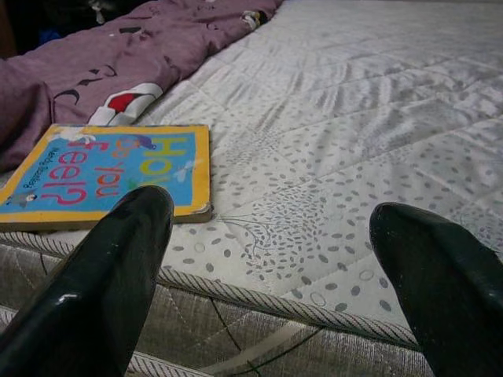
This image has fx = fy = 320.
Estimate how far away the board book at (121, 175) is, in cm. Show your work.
True size ≈ 19.5 cm
Opposite edges: (10, 178), (209, 174)
Size in the image = √((209 − 10)² + (178 − 174)²) = 199 px
Depth = focal length × true size / size in the image = 320 × 19.5 / 199 = 31.4 cm
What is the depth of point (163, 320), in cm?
23.2
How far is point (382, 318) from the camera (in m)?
0.205
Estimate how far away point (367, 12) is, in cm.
103.0
